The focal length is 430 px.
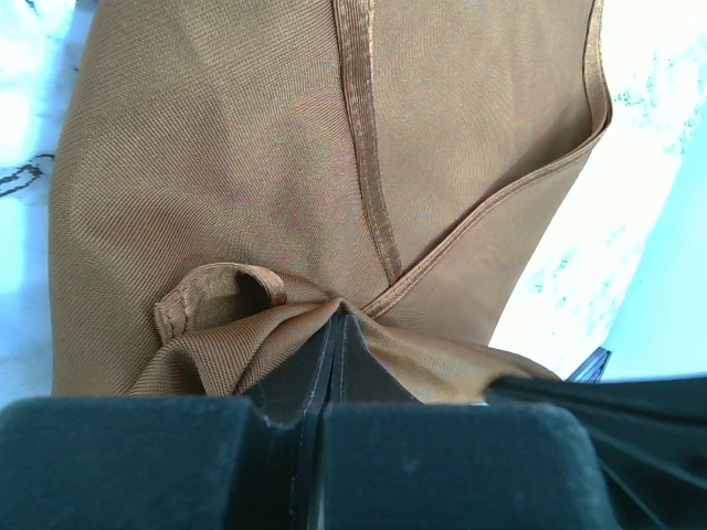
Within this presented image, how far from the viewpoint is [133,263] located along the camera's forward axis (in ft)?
0.311

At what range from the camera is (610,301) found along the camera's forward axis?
0.550 meters

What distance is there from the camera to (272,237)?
12.1 centimetres

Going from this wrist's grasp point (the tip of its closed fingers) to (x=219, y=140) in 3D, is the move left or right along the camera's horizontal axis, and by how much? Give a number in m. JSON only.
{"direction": "left", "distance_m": 0.025}

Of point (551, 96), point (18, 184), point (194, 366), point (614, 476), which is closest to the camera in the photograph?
point (18, 184)

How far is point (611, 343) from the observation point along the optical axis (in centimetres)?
66.2

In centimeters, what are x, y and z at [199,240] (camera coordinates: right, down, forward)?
(-3.8, -0.7, 10.6)

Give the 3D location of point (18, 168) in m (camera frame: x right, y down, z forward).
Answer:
(-0.061, -0.019, 0.078)

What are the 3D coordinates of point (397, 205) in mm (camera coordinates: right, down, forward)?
(15, -23, 155)

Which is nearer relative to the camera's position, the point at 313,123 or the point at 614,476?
the point at 313,123

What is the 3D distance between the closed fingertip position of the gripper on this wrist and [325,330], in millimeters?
23

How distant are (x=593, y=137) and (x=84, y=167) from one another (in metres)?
0.231

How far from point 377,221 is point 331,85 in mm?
50

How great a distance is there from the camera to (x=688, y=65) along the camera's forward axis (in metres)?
0.372

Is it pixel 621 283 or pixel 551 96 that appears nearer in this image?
pixel 551 96

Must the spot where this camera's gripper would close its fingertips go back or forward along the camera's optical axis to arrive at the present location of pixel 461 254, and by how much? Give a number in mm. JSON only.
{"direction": "forward", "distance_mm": 49}

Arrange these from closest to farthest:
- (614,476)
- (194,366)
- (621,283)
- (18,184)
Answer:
1. (18,184)
2. (194,366)
3. (614,476)
4. (621,283)

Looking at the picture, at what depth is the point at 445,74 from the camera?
0.476 ft

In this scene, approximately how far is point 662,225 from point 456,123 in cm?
56.0

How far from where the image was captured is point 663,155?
440 millimetres

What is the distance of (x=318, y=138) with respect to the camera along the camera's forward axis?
0.119 metres

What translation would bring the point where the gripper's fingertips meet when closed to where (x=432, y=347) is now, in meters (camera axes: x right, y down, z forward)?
(0.039, 0.014, 0.035)

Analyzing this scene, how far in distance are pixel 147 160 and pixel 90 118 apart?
1.3cm

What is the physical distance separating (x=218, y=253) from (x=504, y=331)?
0.242m

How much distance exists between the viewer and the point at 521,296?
0.987ft

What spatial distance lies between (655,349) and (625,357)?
44 mm
